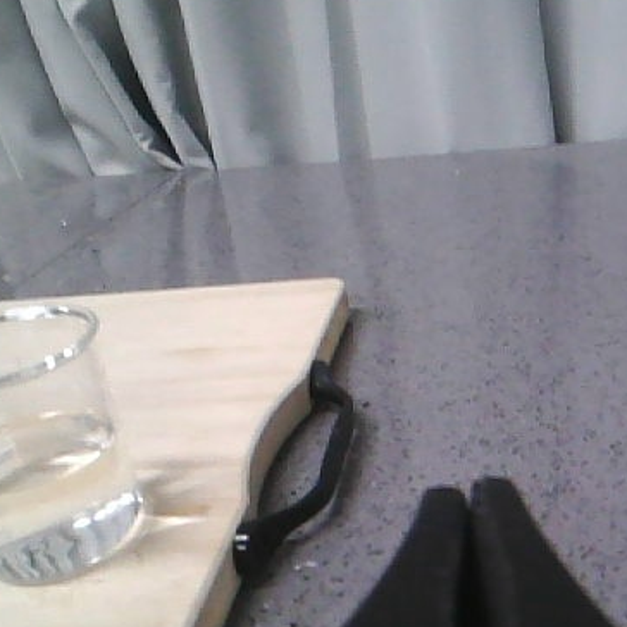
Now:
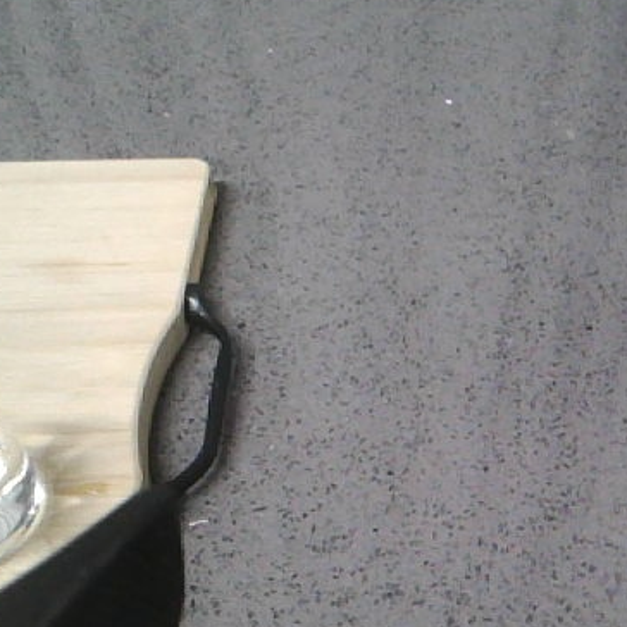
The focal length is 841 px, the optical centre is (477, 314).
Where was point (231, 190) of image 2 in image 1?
[364, 313]
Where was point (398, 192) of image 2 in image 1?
[529, 304]
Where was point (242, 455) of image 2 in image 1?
[359, 506]
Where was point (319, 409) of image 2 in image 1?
[445, 466]
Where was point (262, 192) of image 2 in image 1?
[394, 312]
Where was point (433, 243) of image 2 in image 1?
[567, 337]
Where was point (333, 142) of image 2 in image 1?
[464, 276]
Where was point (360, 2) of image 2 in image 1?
[491, 193]
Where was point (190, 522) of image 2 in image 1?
[296, 565]
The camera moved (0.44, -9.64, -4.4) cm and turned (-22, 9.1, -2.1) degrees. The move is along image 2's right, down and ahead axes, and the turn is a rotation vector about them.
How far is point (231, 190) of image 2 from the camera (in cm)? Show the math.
Match in image 1: (364, 313)
Lens distortion: small
With the camera's turn undone = (364, 313) rotated by (22, -9.1, 2.1) degrees = (213, -42)
Parallax in y = -42 - 190 = -232 px
Pixels from centre = -42 - 314 = -356 px
Depth = (focal length * move down - pixels from centre * move ahead) / parallax = (841 * (-9.64) - (-356) * (-4.4)) / (-232) = (-8107.24 - 1566.4) / (-232) = -9673.64 / (-232) = 41.7 cm
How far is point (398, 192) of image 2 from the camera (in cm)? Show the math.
Match in image 1: (529, 304)
Lens distortion: small
With the camera's turn undone = (529, 304) rotated by (22, -9.1, 2.1) degrees = (399, -39)
Parallax in y = -39 - 192 = -231 px
Pixels from centre = -39 - 314 = -353 px
Depth = (focal length * move down - pixels from centre * move ahead) / parallax = (841 * (-9.64) - (-353) * (-4.4)) / (-231) = (-8107.24 - 1553.2) / (-231) = -9660.44 / (-231) = 41.8 cm
